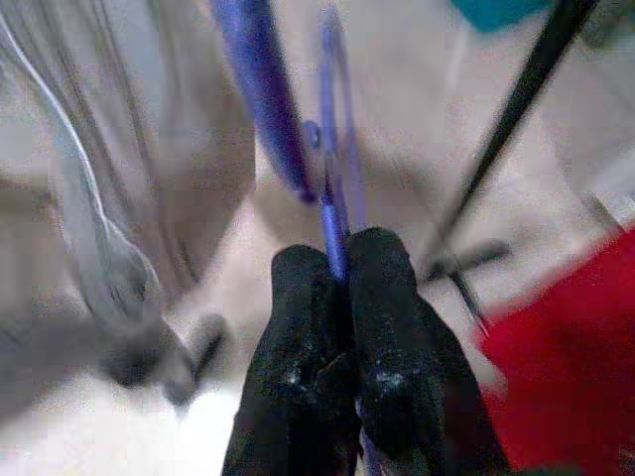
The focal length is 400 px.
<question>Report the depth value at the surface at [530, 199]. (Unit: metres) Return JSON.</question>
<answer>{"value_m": 0.871}</answer>
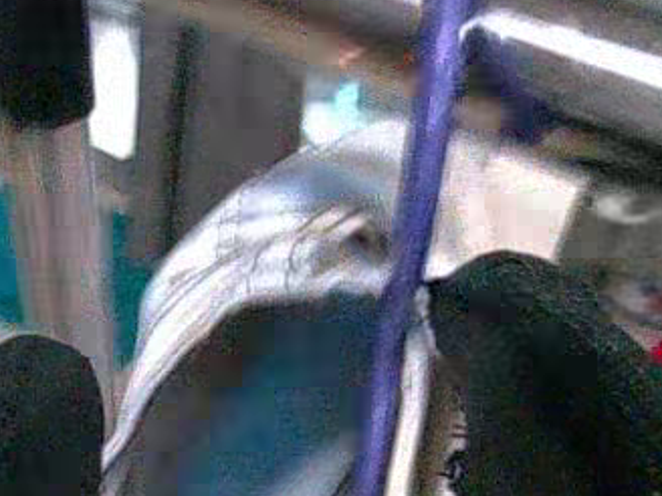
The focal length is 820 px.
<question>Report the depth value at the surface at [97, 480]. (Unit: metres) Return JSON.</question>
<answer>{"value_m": 0.094}</answer>
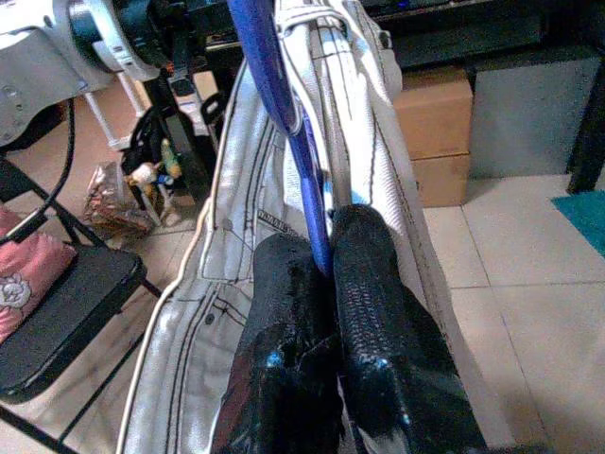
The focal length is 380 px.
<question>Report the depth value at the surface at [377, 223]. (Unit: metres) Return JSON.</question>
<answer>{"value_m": 0.091}</answer>
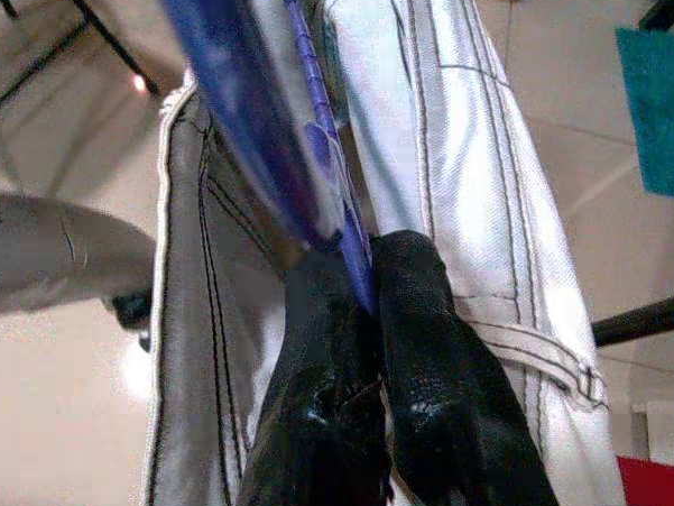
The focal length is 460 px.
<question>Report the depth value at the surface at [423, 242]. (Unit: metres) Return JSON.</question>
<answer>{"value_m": 0.085}</answer>
